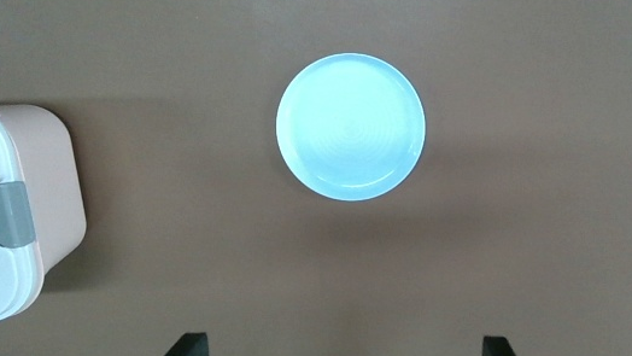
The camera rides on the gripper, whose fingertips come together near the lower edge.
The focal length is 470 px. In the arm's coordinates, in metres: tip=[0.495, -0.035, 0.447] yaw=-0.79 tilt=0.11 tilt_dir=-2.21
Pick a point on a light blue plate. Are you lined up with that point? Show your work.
Light blue plate: pixel (349, 121)
Where the gripper would land: (362, 146)
Offset right in the picture ~ -0.016 m
Offset up in the picture ~ 0.032 m
Picture right, in the arm's axes = (cos(yaw), sin(yaw)) = (cos(-0.79), sin(-0.79)) = (0.704, -0.710)
Picture up, in the arm's axes = (-sin(yaw), cos(yaw)) = (0.710, 0.704)
Move = offset right * picture right + offset up * picture up = -0.016 * (0.704, -0.710) + 0.032 * (0.710, 0.704) = (0.011, 0.034) m
Goal = tip + move = (0.495, -0.035) + (0.011, 0.034) = (0.506, -0.001) m
Distance to move = sqrt(0.011**2 + 0.034**2) = 0.036 m
Lined up (within 0.02 m)? 0.036 >= 0.02, so no
